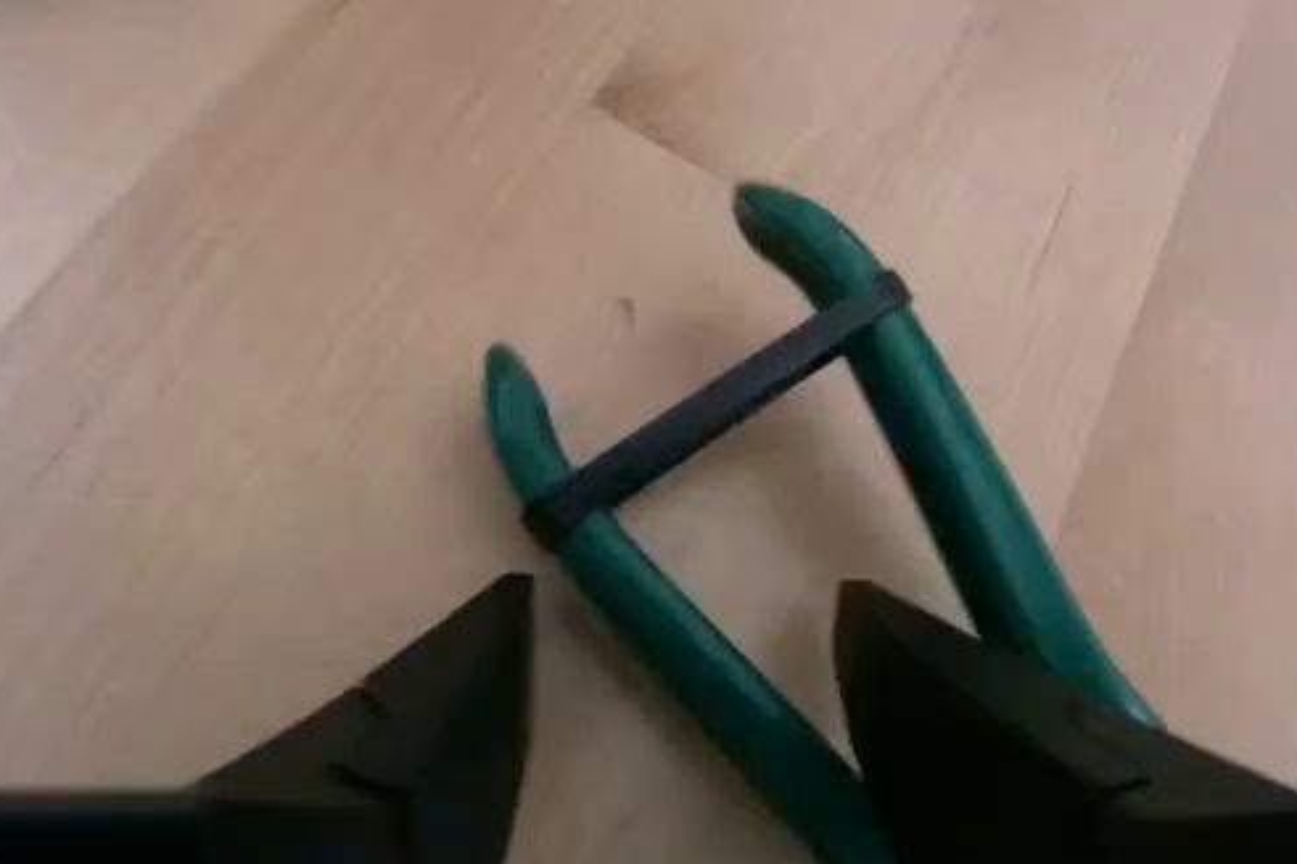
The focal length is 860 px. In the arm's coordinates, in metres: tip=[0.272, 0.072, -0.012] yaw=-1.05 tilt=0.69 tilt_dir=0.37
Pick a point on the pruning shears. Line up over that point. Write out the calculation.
Pruning shears: at (962, 471)
Going straight down, the gripper lands at: (695, 619)
Offset right in the picture ≈ 0.029 m
Offset up in the picture ≈ 0.016 m
Picture right, in the arm's axes = (cos(yaw), sin(yaw)) = (cos(-1.05), sin(-1.05)) = (0.498, -0.867)
Picture up, in the arm's axes = (-sin(yaw), cos(yaw)) = (0.867, 0.498)
Move = offset right · picture right + offset up · picture up = 0.029 · (0.498, -0.867) + 0.016 · (0.867, 0.498) = (0.028, -0.017) m
Target = tip + move = (0.272, 0.072) + (0.028, -0.017) = (0.300, 0.055) m
Length of the move = √(0.028² + (-0.017)²) = 0.033 m
Lined up already (within 0.02 m)? 0.033 ≥ 0.02, so no
